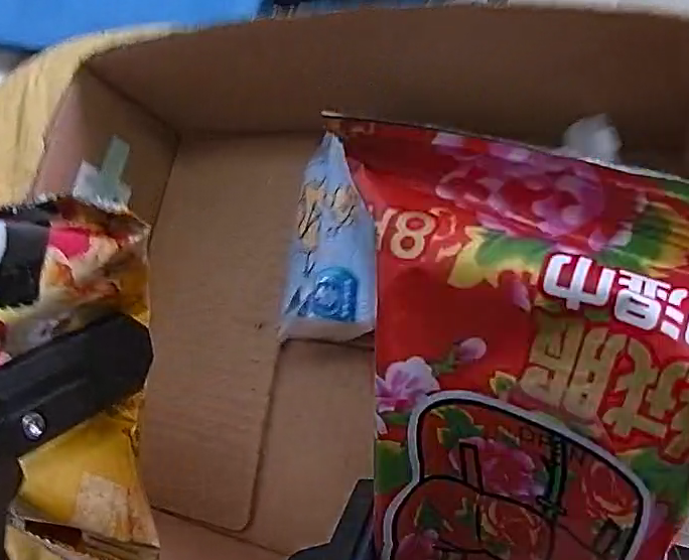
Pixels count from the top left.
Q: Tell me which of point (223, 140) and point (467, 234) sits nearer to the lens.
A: Point (467, 234).
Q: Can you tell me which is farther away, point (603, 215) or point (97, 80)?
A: Point (97, 80).
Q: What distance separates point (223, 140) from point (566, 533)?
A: 35.8 cm.
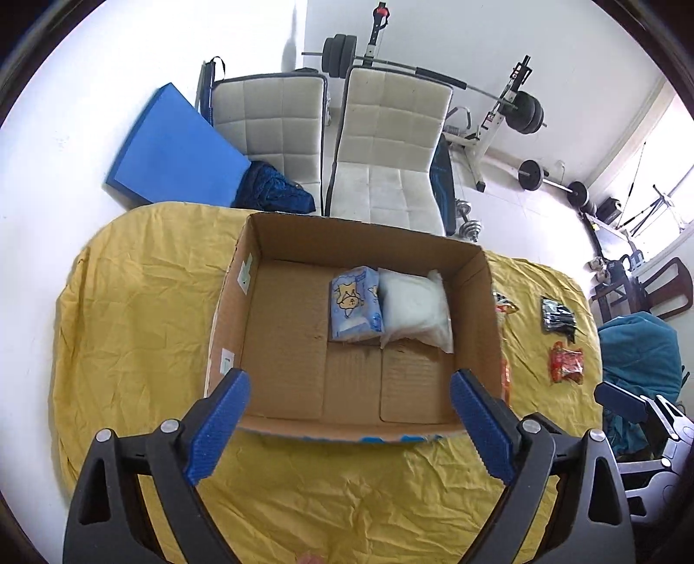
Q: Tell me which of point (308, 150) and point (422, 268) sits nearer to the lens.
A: Point (422, 268).
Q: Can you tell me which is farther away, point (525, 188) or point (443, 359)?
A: Point (525, 188).
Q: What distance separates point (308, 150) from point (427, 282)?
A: 68.0 cm.
